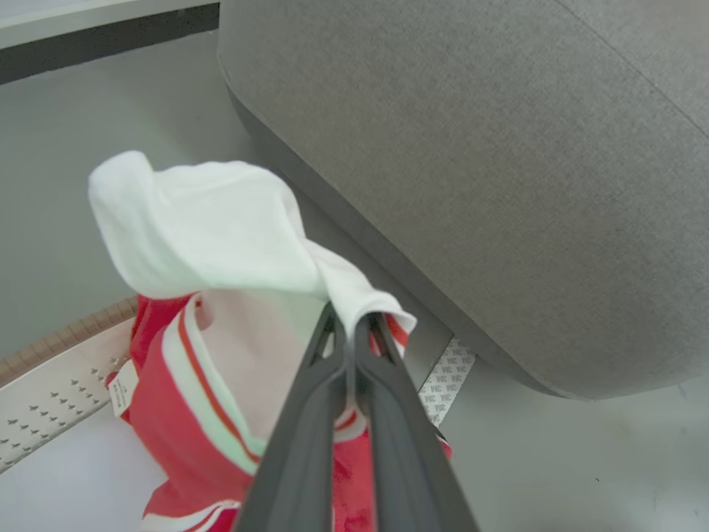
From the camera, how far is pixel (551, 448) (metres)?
0.452m, roughly.
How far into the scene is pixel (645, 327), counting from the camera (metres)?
Pixel (645, 327) sits about 0.268m away.
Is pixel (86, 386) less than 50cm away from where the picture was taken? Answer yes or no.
Yes
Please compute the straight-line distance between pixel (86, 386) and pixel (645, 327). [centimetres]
Just about 39.8cm.
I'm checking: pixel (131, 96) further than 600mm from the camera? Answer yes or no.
No
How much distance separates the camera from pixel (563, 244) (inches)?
Pixel (563, 244) sits about 10.5in away.
